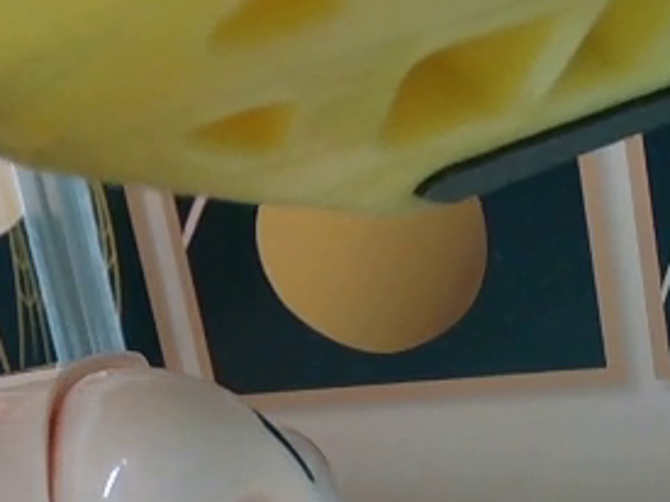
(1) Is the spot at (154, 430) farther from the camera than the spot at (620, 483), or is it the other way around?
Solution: The spot at (620, 483).
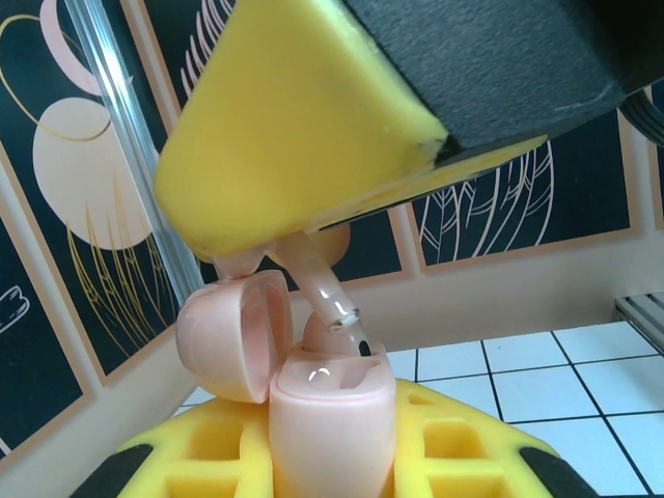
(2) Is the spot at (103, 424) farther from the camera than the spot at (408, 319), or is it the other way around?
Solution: The spot at (408, 319).
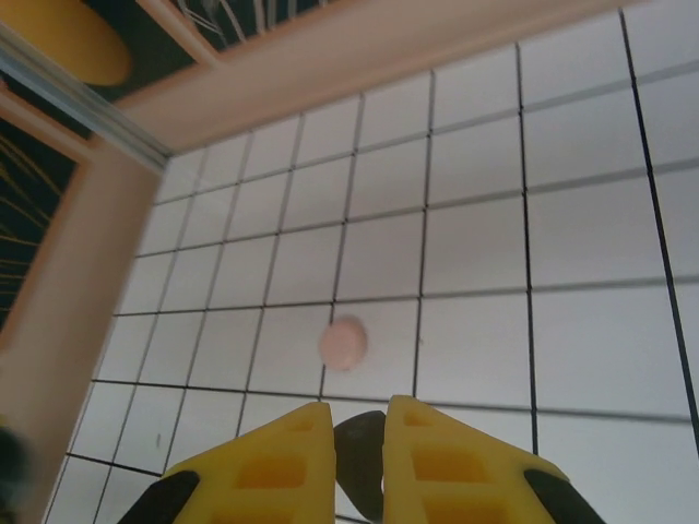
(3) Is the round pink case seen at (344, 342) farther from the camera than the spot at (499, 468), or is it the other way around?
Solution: The round pink case seen at (344, 342).
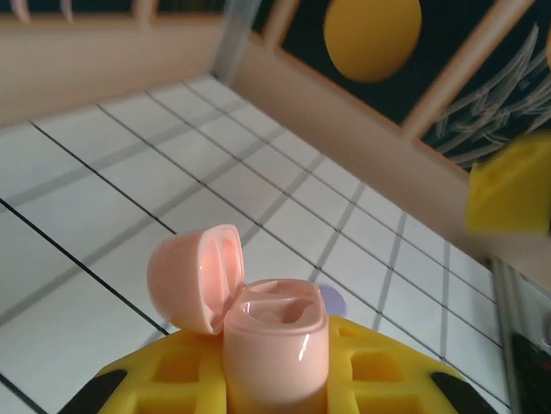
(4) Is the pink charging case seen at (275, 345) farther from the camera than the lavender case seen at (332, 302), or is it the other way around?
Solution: The lavender case.
